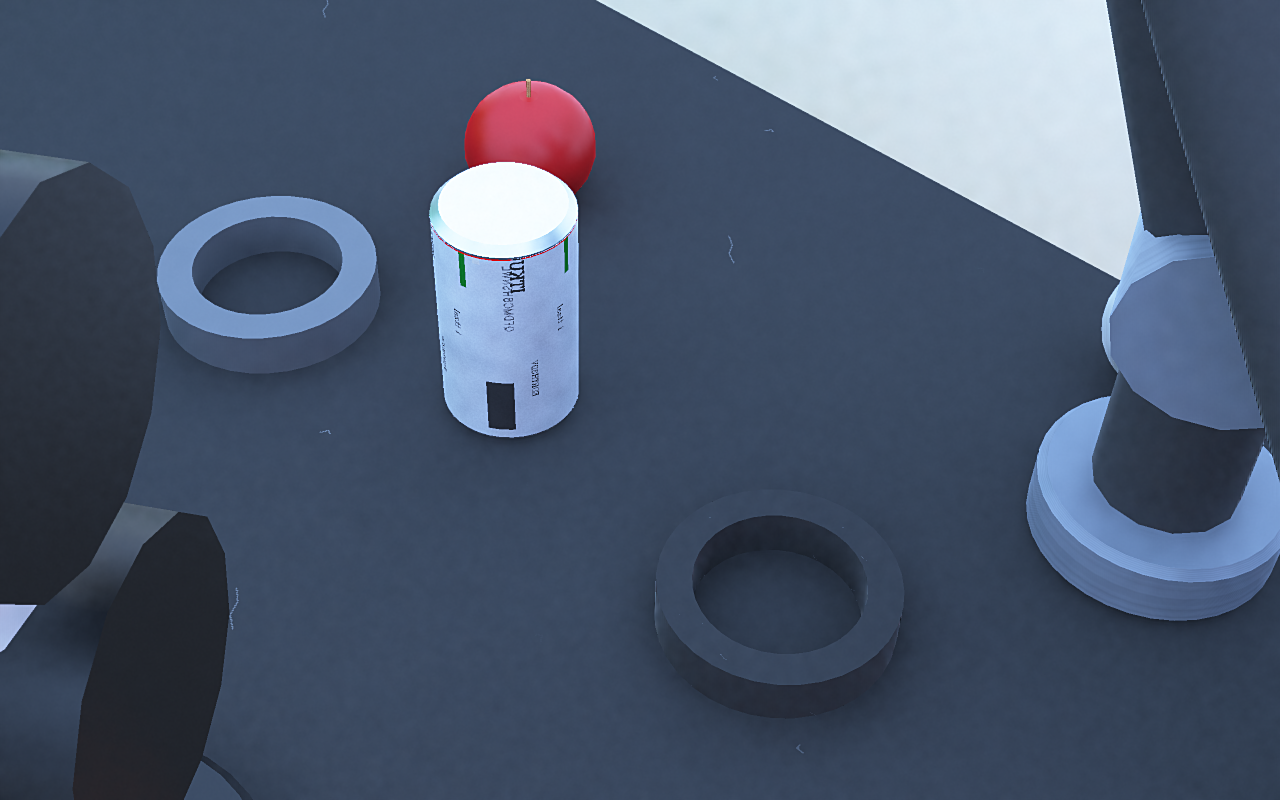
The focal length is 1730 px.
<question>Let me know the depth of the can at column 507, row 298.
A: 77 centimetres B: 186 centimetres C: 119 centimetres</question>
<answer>A</answer>
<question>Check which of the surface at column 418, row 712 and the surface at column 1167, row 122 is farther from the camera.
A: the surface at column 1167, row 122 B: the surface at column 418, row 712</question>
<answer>B</answer>
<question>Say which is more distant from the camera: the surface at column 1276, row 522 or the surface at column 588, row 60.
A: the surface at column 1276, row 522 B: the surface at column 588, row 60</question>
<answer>B</answer>
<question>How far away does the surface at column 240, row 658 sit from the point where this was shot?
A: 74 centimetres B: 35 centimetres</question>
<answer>A</answer>
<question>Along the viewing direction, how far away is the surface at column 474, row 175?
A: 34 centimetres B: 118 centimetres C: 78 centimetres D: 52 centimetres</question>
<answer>C</answer>
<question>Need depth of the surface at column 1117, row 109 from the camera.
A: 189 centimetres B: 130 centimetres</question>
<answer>B</answer>
